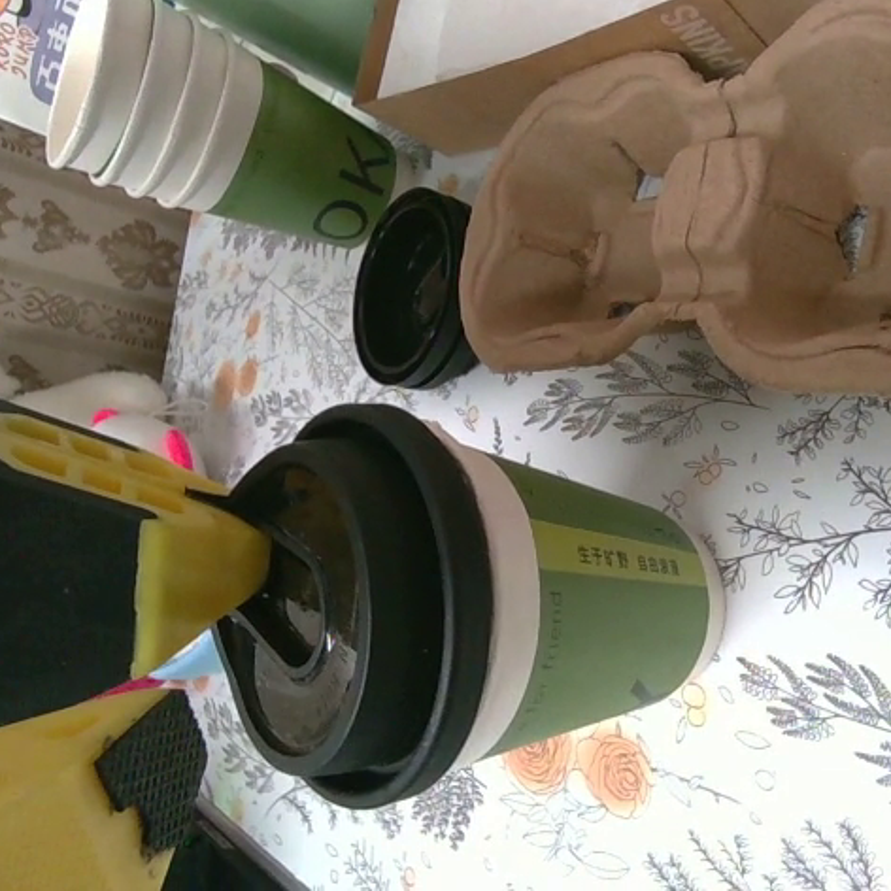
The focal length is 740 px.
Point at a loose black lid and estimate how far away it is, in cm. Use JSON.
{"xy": [410, 287], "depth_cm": 36.0}
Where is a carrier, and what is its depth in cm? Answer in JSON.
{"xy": [831, 212], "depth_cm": 21.8}
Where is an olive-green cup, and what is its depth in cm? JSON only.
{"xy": [605, 608], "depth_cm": 17.5}
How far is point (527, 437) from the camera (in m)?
0.311
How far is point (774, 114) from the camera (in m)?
0.210
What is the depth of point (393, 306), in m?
0.361
